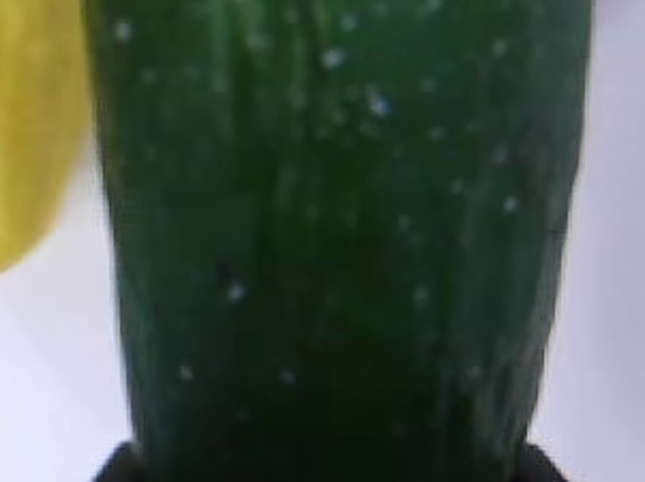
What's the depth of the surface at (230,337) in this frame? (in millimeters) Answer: 84
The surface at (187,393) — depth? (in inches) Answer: 3.5
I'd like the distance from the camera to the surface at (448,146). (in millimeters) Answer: 78
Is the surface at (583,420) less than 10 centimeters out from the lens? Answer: Nope.
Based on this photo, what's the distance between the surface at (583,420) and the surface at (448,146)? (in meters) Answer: 0.119
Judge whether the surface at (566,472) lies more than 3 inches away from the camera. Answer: Yep.
